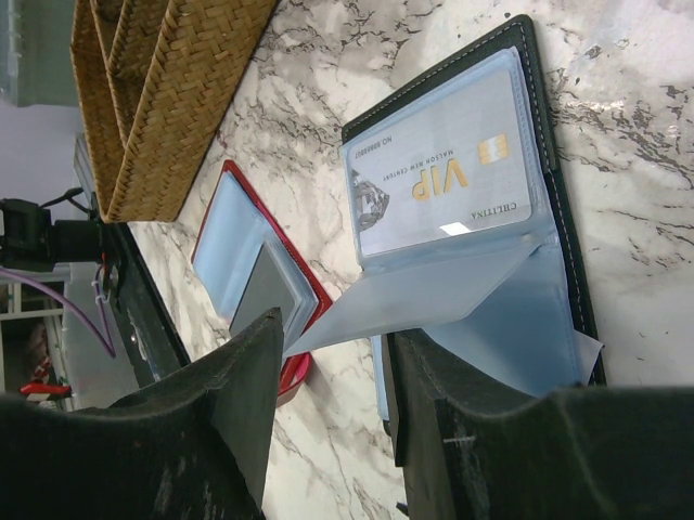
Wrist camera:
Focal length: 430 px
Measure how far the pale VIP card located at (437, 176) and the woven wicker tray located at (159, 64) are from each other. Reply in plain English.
Looks like 21 centimetres.
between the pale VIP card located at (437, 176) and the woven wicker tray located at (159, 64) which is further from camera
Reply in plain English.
Looks like the woven wicker tray.
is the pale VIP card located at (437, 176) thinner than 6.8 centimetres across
yes
